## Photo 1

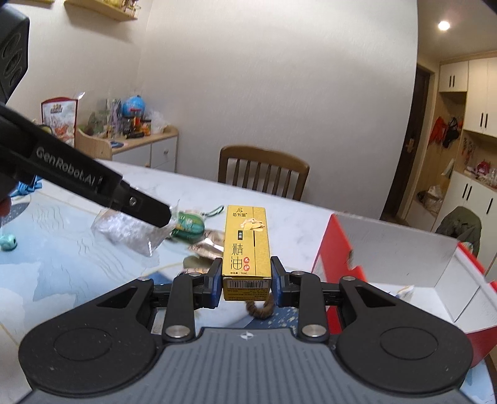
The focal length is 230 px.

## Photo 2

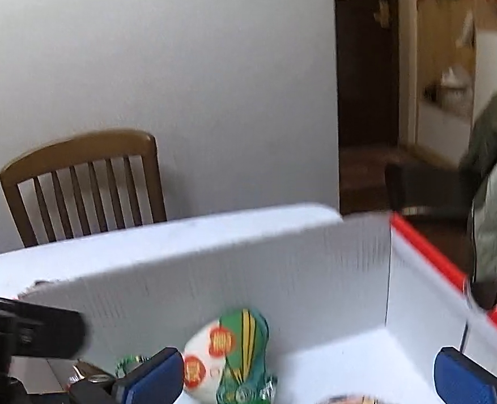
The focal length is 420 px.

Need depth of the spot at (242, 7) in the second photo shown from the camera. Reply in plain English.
The camera is 109.6 cm from the spot at (242, 7) in the second photo shown.
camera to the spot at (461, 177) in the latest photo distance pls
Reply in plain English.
137.4 cm.
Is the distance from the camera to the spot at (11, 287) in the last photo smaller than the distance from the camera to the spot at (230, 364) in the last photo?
no
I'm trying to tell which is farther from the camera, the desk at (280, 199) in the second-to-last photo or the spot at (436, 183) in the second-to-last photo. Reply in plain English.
The spot at (436, 183) in the second-to-last photo is farther.
